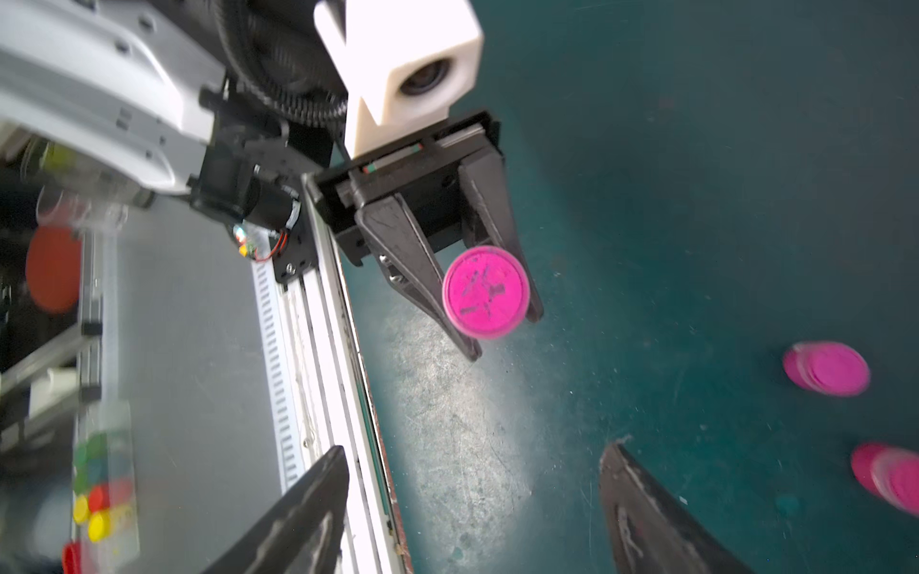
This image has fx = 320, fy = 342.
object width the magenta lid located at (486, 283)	3.2 cm
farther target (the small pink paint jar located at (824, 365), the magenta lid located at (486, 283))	The small pink paint jar
